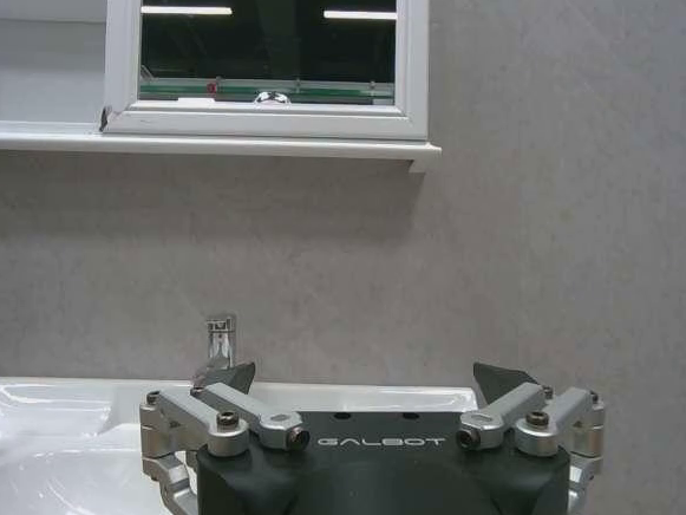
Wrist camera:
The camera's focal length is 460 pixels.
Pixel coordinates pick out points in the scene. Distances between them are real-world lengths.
| d(the spot at column 130, row 486, the spot at column 340, row 310) | 39.5 cm |
| camera depth of the spot at column 327, row 64 | 70.5 cm |
| the spot at column 340, row 310 distance from viewpoint | 76.7 cm |
| closer: the spot at column 69, row 343 or the spot at column 130, row 486 | the spot at column 130, row 486 |
